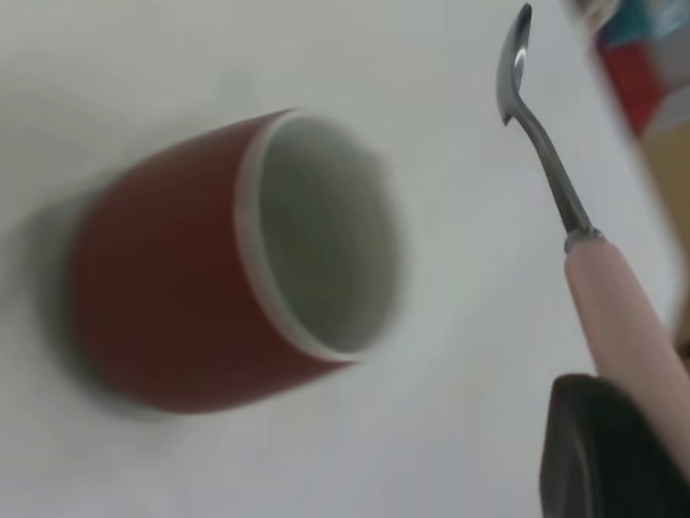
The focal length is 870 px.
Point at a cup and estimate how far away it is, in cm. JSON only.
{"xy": [233, 270], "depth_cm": 23.3}
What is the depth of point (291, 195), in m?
0.281
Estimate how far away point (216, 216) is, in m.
0.237
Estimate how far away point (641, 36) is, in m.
1.398
